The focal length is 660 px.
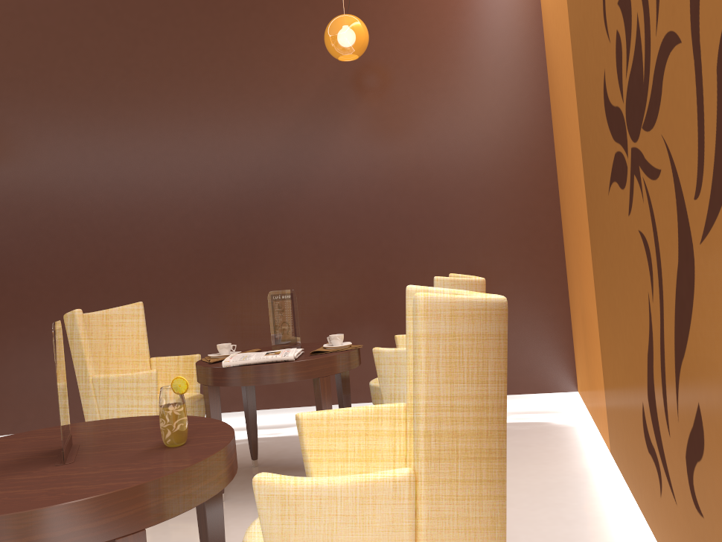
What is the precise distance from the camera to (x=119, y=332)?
12.8 ft

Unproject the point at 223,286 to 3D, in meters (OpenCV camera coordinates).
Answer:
(-1.05, 0.12, 5.05)

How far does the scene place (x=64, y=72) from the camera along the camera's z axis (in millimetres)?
5053

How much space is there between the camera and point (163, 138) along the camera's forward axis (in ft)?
16.6

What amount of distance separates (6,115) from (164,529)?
141 inches

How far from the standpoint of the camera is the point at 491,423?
4.57 ft

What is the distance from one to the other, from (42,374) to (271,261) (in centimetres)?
193

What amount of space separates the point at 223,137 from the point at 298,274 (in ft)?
3.94

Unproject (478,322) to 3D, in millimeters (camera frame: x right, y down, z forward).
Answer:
(238, 104, 1331)

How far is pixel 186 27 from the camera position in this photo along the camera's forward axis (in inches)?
199

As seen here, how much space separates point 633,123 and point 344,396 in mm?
2342

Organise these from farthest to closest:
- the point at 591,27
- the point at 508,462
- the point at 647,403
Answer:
1. the point at 508,462
2. the point at 591,27
3. the point at 647,403

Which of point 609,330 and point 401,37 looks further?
point 401,37

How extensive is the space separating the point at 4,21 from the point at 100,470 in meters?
4.75

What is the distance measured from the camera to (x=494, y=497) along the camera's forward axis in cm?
142

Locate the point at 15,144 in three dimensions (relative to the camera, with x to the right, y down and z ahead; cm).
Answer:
(-263, -96, 501)

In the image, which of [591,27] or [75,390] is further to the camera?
[75,390]

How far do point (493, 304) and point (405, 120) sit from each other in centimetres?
368

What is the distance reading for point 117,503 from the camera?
1314mm

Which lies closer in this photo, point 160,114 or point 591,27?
point 591,27

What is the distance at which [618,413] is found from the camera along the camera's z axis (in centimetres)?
276

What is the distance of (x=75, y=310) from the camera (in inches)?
130

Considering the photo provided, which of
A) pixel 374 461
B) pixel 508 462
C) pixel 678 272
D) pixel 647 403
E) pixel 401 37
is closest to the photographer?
pixel 678 272
